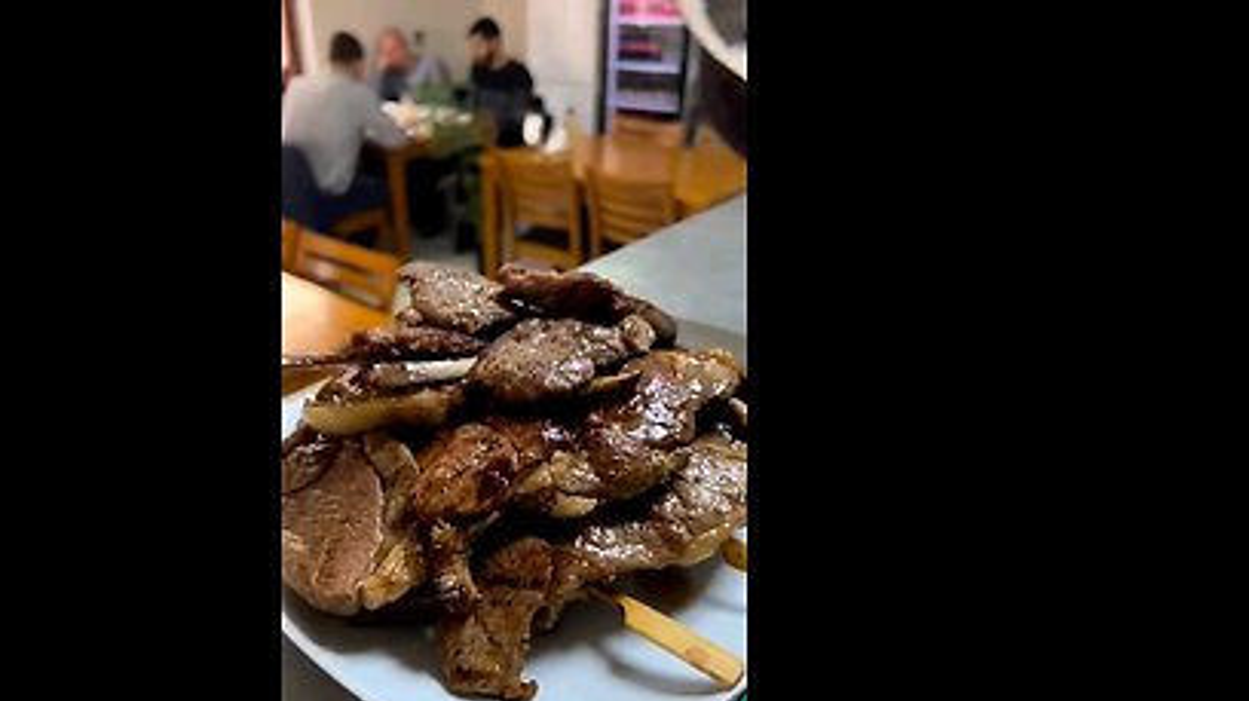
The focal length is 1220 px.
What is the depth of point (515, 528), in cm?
68.8
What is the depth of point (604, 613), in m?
0.69
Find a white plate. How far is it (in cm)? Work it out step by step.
Location: (567, 674)
Edges: (280, 626), (745, 687)
Size in pixels = √((745 - 280)² + (687 - 626)²) = 469 px
Actual size ≈ 23.9 cm
Depth = focal length × actual size / size in pixels = 1220 × 23.9 / 469 = 62.2 cm
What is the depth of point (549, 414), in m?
0.73
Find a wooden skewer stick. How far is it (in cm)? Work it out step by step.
Location: (678, 638)
Edges: (595, 589), (739, 678)
Size in pixels = √((739 - 595)² + (678 - 589)²) = 169 px
Actual size ≈ 8.6 cm
Depth = focal length × actual size / size in pixels = 1220 × 8.6 / 169 = 62.1 cm
